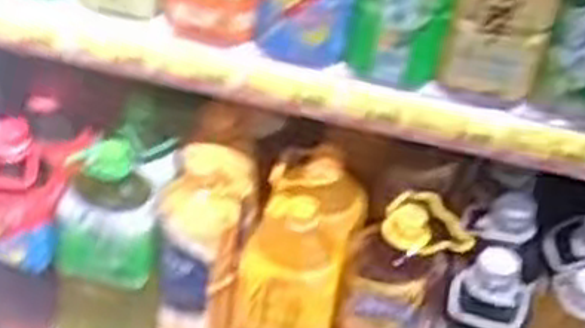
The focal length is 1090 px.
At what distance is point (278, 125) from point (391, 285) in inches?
8.92

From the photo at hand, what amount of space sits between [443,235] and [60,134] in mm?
432

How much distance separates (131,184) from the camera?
45.93 inches

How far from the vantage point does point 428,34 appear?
988 millimetres

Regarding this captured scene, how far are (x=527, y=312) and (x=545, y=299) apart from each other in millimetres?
22

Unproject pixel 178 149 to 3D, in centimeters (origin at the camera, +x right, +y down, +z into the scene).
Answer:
(-12.2, -1.6, 116.3)

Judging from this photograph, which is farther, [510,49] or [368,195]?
[368,195]

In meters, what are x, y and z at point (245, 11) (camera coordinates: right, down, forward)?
(-0.044, -0.143, 1.015)

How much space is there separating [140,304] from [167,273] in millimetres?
121

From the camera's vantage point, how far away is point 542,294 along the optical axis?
1.085 m

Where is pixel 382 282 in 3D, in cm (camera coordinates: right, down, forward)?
(8.8, 11.7, 107.6)

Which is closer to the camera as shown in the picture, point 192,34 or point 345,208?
point 192,34

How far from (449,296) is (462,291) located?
0.58 inches

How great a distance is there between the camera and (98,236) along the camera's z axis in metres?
1.124

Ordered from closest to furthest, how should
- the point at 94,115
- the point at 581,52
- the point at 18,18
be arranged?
1. the point at 581,52
2. the point at 18,18
3. the point at 94,115

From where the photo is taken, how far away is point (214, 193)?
1065mm

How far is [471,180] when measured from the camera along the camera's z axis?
1.176 meters

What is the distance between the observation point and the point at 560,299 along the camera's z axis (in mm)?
1070

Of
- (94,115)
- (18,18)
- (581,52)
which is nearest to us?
(581,52)

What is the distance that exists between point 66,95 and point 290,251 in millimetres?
301

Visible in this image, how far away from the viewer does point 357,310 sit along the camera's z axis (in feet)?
3.611

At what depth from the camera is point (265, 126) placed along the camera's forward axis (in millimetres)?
1191

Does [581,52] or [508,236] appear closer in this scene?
[581,52]
